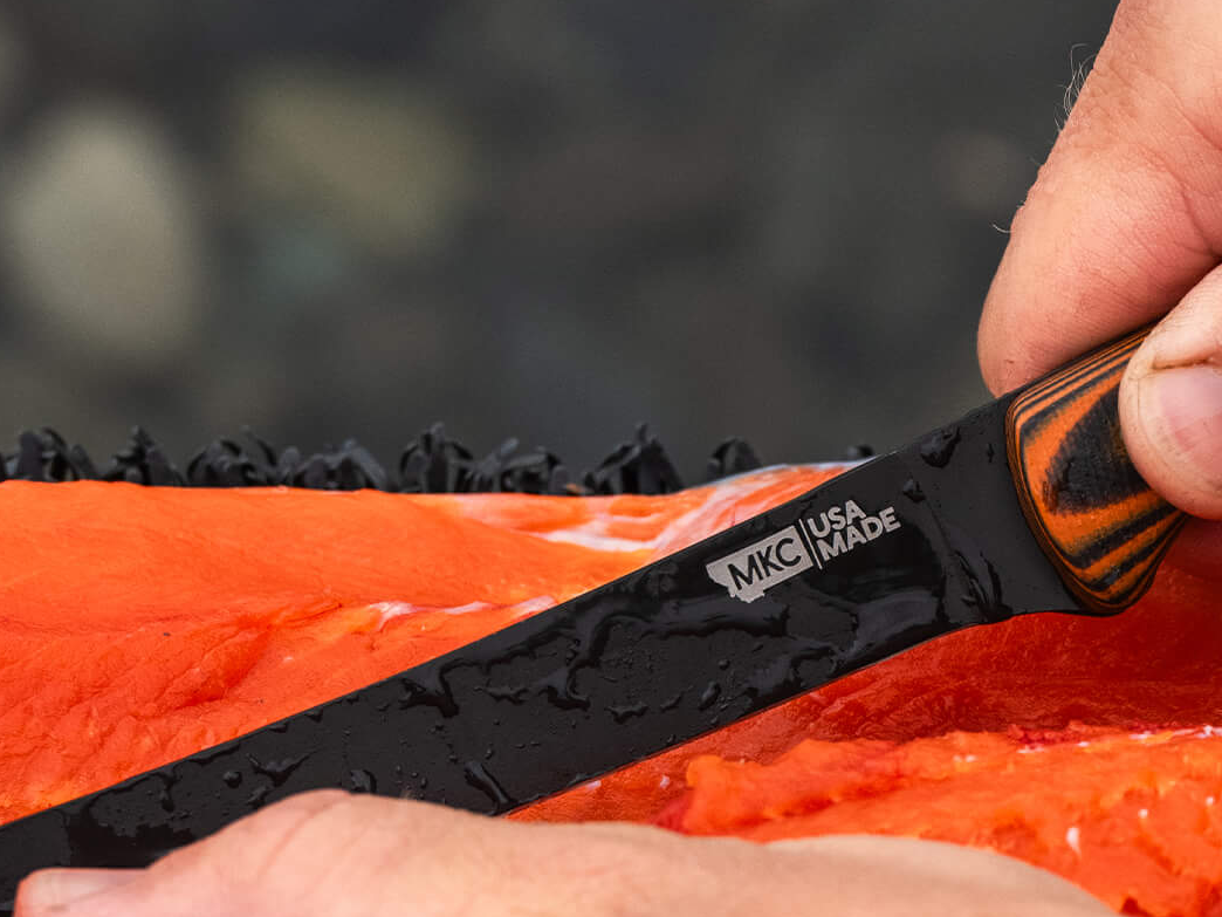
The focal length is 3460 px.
Looking at this photo, what's the depth of the spot at (280, 589)? Round it.

Around 36 centimeters.

From where this photo was taken, how far away is the knife handle at (1086, 481)? Round it.

Around 34 centimeters.

what is distance of the spot at (336, 751) to the camera
Round it.

Around 32 centimeters.

What's the depth to the spot at (49, 579)? Round it.

Around 35 centimeters.

What's the camera's distance to the spot at (1145, 289)? Round it.

Around 37 centimeters.

need distance the spot at (280, 589) to the knife handle at (1086, 481)
Round it.

Around 8 centimeters.

